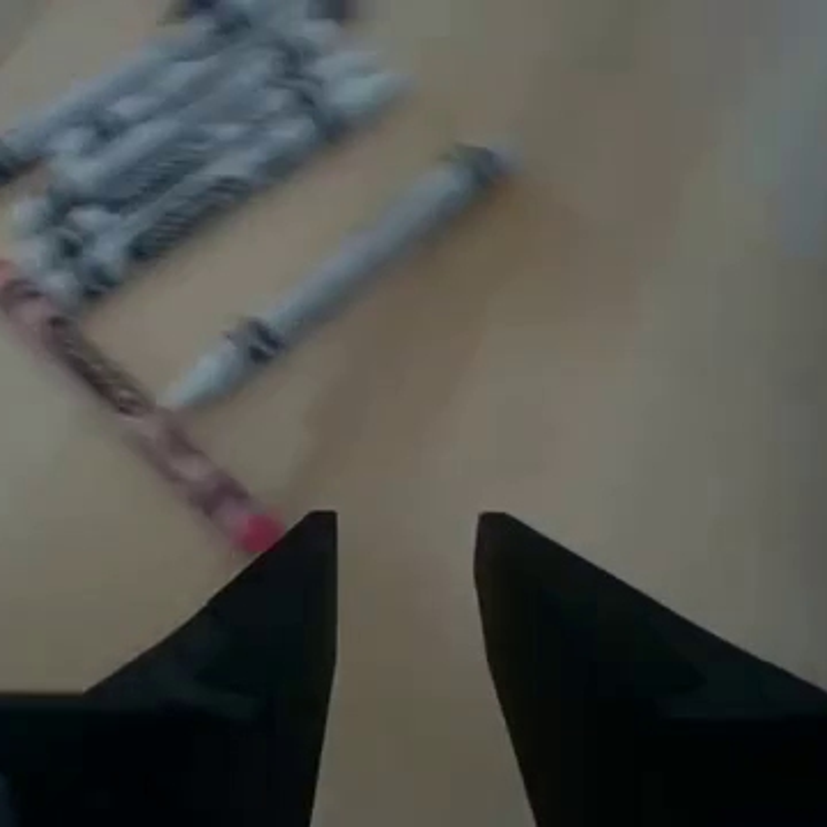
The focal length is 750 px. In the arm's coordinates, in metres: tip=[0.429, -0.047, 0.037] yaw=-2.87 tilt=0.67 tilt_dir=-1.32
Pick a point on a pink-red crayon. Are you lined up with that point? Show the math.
Pink-red crayon: at (214, 492)
Going straight down, the gripper lands at: (393, 579)
Gap right in the picture: about -0.036 m
Gap up in the picture: about 0.017 m
Picture right, in the arm's axes = (cos(yaw), sin(yaw)) = (cos(-2.87), sin(-2.87)) = (-0.963, -0.268)
Picture up, in the arm's axes = (-sin(yaw), cos(yaw)) = (0.268, -0.963)
Move = gap right * picture right + gap up * picture up = -0.036 * (-0.963, -0.268) + 0.017 * (0.268, -0.963) = (0.039, -0.007) m
Target = tip + move = (0.429, -0.047) + (0.039, -0.007) = (0.468, -0.054) m
Length of the move = sqrt(0.039^2 + (-0.007)^2) = 0.040 m
Lined up (within 0.02 m)? 0.040 >= 0.02, so no
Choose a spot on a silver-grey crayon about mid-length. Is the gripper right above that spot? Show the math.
Silver-grey crayon about mid-length: at (449, 187)
Going straight down, the gripper lands at: (393, 579)
Gap right in the picture: about 0.015 m
Gap up in the picture: about 0.086 m
Picture right, in the arm's axes = (cos(yaw), sin(yaw)) = (cos(-2.87), sin(-2.87)) = (-0.963, -0.268)
Picture up, in the arm's axes = (-sin(yaw), cos(yaw)) = (0.268, -0.963)
Move = gap right * picture right + gap up * picture up = 0.015 * (-0.963, -0.268) + 0.086 * (0.268, -0.963) = (0.009, -0.087) m
Target = tip + move = (0.429, -0.047) + (0.009, -0.087) = (0.438, -0.134) m
Length of the move = sqrt(0.009^2 + (-0.087)^2) = 0.087 m
Lined up (within 0.02 m)? 0.087 >= 0.02, so no
